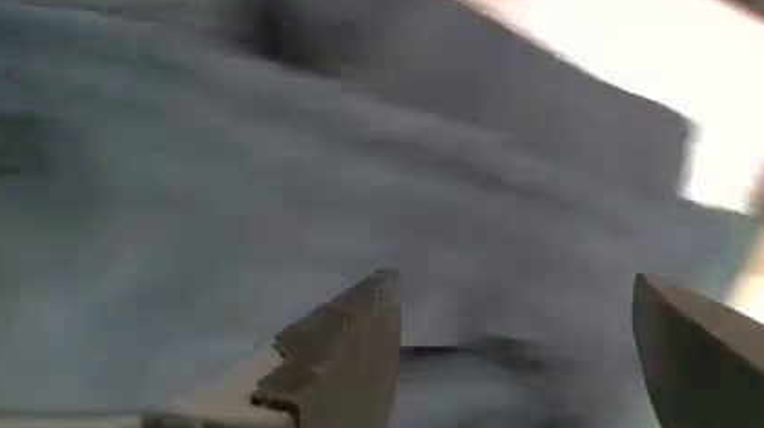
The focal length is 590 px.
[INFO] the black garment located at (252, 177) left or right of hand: Left.
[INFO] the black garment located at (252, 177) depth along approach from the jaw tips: 121 mm.
